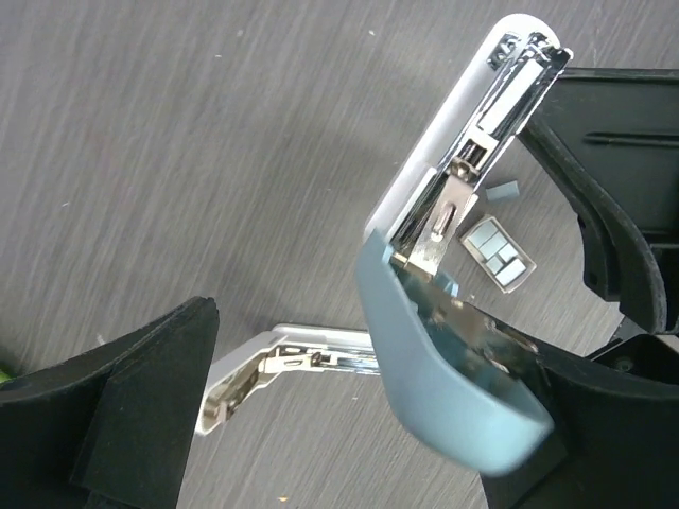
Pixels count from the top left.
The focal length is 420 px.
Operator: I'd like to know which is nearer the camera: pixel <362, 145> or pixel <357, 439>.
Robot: Pixel <362, 145>.
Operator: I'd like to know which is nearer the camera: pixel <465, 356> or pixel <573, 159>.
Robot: Pixel <465, 356>.
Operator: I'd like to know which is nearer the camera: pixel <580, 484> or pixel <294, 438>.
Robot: Pixel <580, 484>.
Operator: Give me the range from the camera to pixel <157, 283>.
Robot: Roughly 12.4 in.
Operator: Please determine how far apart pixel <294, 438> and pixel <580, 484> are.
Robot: Roughly 12.3 in.
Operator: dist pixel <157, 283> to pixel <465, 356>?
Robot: Roughly 10.7 in.
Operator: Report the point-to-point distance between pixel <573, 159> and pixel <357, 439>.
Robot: Roughly 11.3 in.
